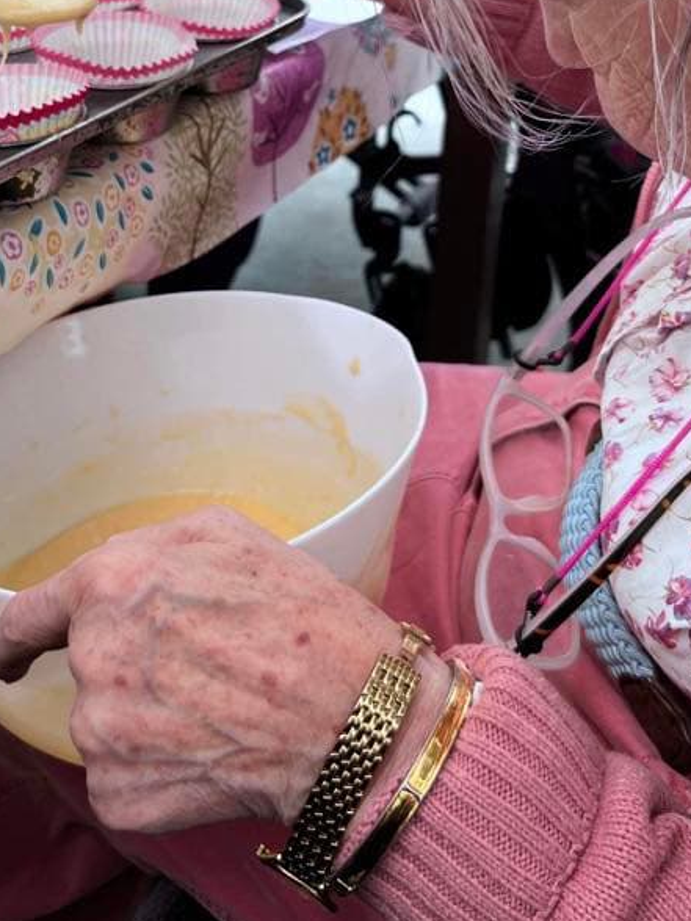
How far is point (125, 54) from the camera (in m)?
0.901
